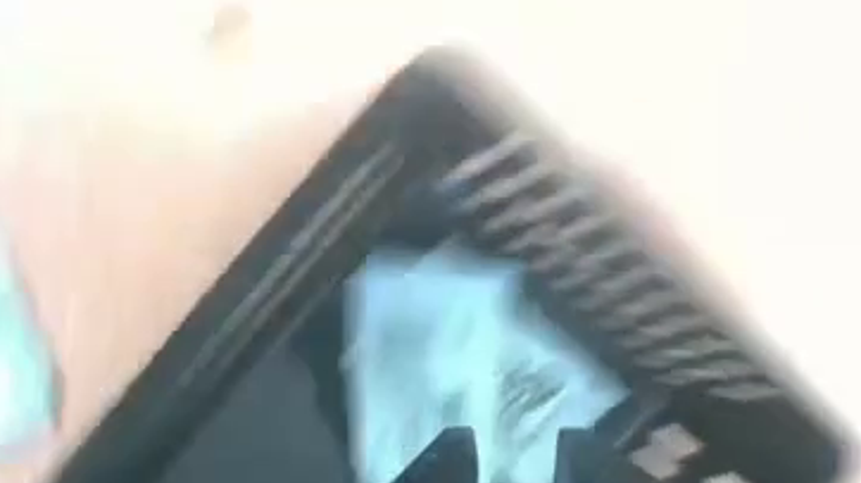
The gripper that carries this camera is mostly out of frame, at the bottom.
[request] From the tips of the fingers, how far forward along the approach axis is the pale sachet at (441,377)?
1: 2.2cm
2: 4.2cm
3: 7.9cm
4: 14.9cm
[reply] 3
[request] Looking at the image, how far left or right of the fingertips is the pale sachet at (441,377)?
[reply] Left 1.0cm.
